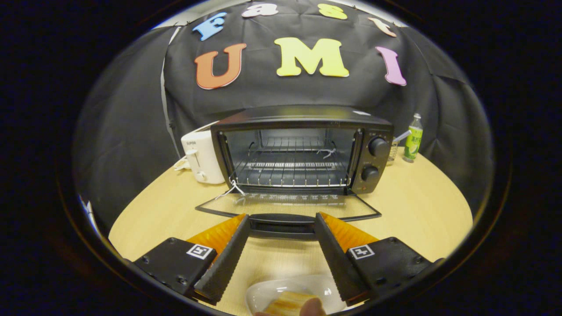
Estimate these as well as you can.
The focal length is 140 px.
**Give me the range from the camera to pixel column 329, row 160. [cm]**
about 34.8 cm

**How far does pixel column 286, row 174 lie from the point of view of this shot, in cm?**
about 32.4 cm

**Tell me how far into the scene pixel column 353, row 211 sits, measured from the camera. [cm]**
about 24.5 cm

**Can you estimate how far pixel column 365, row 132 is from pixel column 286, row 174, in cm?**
about 19.6 cm

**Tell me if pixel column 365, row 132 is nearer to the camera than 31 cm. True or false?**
true

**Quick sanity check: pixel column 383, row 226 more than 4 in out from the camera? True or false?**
true

